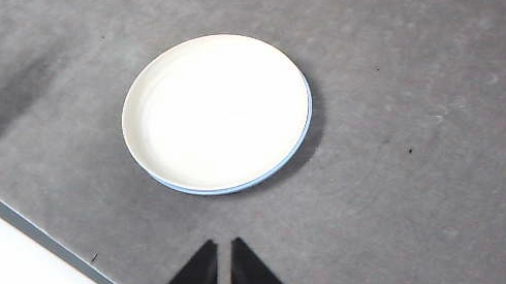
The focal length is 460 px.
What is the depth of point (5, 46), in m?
0.684
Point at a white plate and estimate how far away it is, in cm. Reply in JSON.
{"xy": [217, 111], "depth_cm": 52.0}
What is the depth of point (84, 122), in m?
0.572
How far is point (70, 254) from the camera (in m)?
0.479
